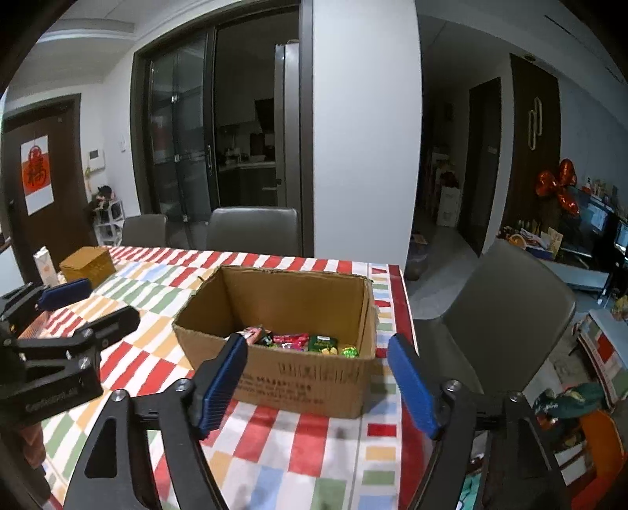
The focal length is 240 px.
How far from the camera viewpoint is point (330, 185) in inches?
52.46

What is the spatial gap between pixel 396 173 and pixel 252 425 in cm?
132.0

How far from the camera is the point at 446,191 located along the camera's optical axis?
2918 millimetres

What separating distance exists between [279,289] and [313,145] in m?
1.129

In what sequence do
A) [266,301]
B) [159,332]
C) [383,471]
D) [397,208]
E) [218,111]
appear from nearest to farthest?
[383,471], [266,301], [159,332], [397,208], [218,111]

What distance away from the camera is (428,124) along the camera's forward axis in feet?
10.501

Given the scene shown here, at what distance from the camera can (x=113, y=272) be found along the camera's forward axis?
0.640 metres

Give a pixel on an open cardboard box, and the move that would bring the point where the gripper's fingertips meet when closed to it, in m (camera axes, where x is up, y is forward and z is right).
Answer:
(302, 376), offset (-0.076, 0.109, -0.017)

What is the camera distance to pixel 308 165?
1.294m

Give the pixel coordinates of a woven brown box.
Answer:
[88, 265]

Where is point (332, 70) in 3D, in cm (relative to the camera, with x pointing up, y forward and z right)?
(108.5, 97.8, 8.0)

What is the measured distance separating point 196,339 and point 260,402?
0.135 m

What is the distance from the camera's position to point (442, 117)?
9.877 feet

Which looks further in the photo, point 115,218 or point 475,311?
point 115,218

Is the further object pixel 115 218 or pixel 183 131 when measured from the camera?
pixel 115 218

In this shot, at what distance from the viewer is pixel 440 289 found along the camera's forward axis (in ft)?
6.002

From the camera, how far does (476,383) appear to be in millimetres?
556

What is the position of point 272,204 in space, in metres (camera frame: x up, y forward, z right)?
(0.989, 3.492, -0.666)

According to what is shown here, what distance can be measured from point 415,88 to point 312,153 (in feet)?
2.331
